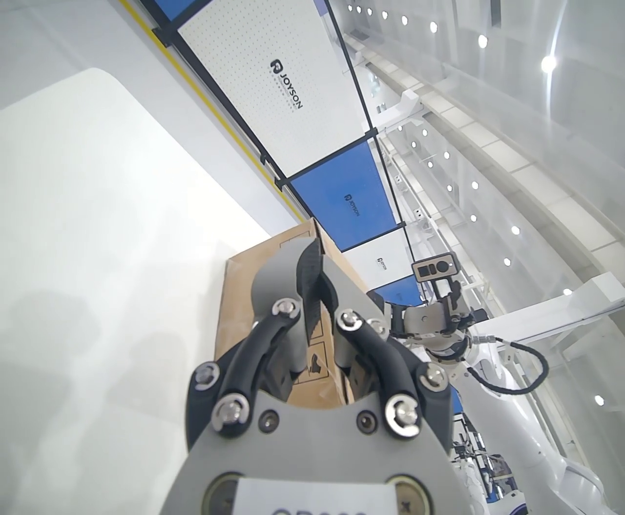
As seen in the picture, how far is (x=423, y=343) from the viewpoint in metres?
0.318

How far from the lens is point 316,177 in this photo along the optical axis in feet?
8.366

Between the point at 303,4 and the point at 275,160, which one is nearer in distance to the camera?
the point at 303,4

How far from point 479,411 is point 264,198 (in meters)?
2.153

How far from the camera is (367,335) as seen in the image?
0.261 feet

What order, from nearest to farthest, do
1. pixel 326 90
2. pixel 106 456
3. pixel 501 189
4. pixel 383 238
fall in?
pixel 106 456 < pixel 326 90 < pixel 383 238 < pixel 501 189

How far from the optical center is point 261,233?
520 millimetres

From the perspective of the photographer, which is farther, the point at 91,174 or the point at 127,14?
the point at 127,14

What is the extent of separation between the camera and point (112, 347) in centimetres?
19.6

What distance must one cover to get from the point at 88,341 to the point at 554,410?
7133 millimetres

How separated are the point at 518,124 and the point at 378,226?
153.55 inches

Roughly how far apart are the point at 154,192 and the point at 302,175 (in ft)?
7.731

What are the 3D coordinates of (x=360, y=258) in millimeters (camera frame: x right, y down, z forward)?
(655, 18, 3647)

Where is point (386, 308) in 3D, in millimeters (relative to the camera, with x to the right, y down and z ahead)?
(96, 72, 327)

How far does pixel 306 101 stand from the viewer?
1.981 meters

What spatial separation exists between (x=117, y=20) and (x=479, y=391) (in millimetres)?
2240

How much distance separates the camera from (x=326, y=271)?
11.4 cm

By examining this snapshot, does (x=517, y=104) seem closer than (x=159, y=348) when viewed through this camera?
No

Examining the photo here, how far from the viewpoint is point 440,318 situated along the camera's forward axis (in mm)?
296

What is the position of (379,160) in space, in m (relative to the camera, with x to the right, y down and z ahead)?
(0.653, -1.042, 2.490)

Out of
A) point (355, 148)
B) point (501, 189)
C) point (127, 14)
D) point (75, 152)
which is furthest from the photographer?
point (501, 189)

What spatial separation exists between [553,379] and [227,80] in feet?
24.202

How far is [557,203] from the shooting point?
3.894 metres
